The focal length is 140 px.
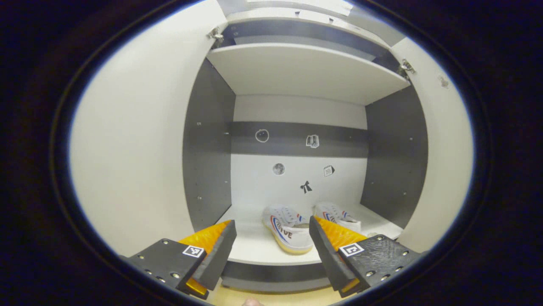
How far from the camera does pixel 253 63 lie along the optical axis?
0.845 feet

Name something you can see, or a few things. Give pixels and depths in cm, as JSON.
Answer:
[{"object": "open shoe cabinet", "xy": [254, 251], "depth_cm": 20.1}]

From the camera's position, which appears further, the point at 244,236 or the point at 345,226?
the point at 244,236

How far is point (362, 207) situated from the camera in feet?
1.22

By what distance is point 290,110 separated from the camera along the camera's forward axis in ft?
1.42

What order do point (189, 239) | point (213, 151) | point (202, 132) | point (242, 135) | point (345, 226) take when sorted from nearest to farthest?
point (189, 239), point (345, 226), point (202, 132), point (213, 151), point (242, 135)

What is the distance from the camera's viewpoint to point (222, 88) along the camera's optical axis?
31.5cm

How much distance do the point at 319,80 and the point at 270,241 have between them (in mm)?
484

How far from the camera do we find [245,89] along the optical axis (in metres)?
0.40

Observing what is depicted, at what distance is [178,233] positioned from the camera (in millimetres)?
131

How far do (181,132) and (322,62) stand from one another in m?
0.33

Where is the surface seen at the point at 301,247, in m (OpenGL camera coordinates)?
(0.055, -0.190, -0.186)

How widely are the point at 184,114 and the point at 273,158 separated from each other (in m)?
0.31

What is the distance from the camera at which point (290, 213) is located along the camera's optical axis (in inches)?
12.15

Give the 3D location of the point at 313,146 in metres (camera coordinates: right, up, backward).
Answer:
(0.137, 0.031, -0.428)

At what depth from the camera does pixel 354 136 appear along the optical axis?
16.64 inches

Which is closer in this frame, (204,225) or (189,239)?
(189,239)

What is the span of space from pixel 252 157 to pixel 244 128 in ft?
0.37
